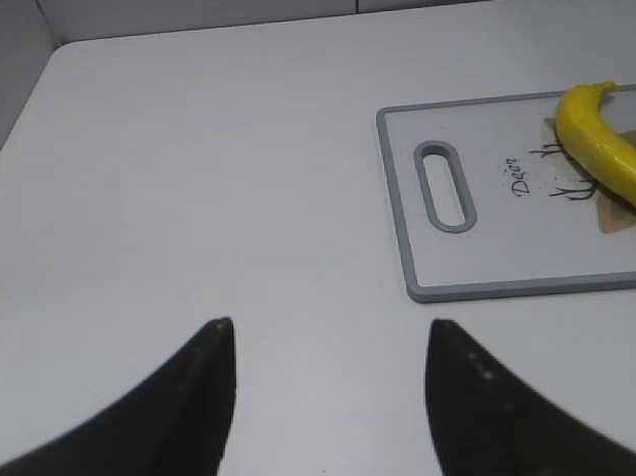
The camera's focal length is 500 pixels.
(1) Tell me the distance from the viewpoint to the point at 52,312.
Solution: 40.0 cm
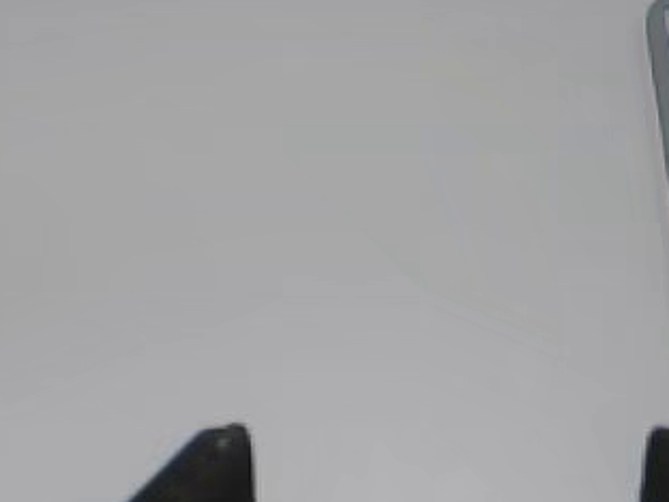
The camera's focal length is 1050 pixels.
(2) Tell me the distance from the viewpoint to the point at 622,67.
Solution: 47.9 cm
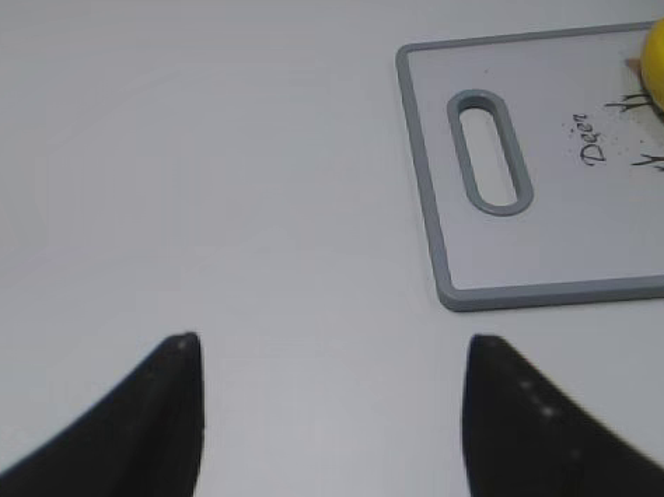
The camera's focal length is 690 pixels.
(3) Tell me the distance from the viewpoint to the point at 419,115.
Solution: 46.6 cm
